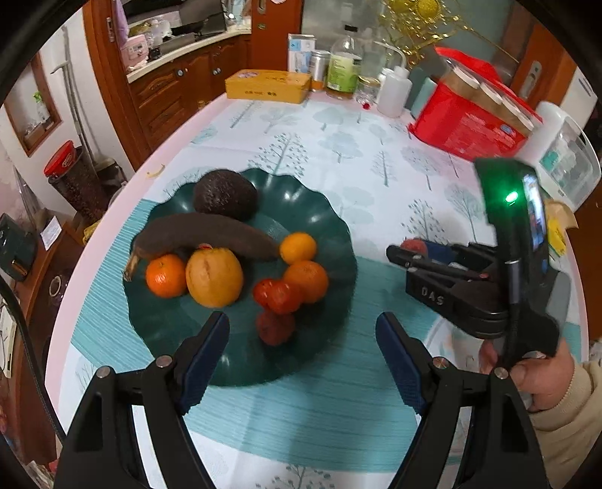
Let me check the distance from the avocado near (225, 195) to the yellow citrus fruit near (214, 277).
about 0.089 m
In this photo, does the yellow citrus fruit near (214, 277) lie less than 0.3 m from the point the shot was taken from? Answer yes or no.
yes
From the camera, how far is the avocado near (225, 195)?
about 0.213 m
What is the true 3D distance from the red bag near (474, 120) to the dark green scalloped plate near (331, 225)?
about 0.380 m
